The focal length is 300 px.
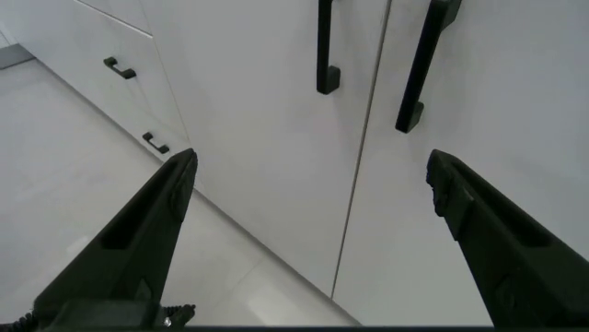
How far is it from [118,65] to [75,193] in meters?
0.53

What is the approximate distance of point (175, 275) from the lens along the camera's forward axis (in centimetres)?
77.1

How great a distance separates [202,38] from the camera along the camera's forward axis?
383 mm

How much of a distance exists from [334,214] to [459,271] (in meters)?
0.16

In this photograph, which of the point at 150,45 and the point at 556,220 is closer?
the point at 556,220

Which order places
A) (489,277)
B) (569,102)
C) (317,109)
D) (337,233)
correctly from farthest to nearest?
1. (337,233)
2. (317,109)
3. (569,102)
4. (489,277)

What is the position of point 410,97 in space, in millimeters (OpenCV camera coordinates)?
(84, -49, 209)

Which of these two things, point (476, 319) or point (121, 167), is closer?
point (476, 319)

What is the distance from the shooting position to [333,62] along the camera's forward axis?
265 millimetres

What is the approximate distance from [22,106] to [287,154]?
4.931 feet

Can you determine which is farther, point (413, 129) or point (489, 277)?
point (413, 129)

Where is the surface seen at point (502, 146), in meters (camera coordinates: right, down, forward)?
(0.148, -0.014, 0.207)

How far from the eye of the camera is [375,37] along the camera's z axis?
226 millimetres

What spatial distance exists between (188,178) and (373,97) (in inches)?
7.60

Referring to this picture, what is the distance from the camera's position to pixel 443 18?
0.17 m

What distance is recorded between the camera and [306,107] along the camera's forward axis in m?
0.32

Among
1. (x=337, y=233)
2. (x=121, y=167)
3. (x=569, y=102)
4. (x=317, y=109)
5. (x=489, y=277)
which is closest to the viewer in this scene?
(x=489, y=277)

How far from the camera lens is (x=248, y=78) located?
366 mm

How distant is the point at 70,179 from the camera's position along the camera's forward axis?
1.01m

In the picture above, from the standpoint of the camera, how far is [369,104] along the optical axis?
267mm

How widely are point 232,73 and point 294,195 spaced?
0.20 m

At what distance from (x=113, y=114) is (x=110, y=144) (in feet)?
0.53

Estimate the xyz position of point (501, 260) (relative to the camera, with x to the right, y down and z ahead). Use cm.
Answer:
(5.4, 2.4, 7.6)
